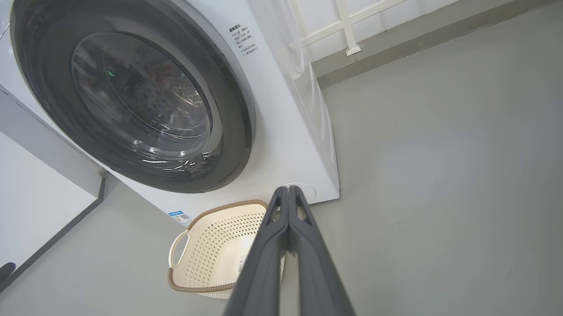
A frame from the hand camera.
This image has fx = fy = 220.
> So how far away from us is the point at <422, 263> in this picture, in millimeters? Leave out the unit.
403
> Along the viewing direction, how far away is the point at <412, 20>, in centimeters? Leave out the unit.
103.0
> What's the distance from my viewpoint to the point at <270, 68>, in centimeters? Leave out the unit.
35.5
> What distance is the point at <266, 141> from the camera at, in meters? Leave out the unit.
0.462
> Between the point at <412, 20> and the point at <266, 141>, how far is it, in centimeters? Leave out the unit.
109.3
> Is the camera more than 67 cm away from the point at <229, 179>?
No.
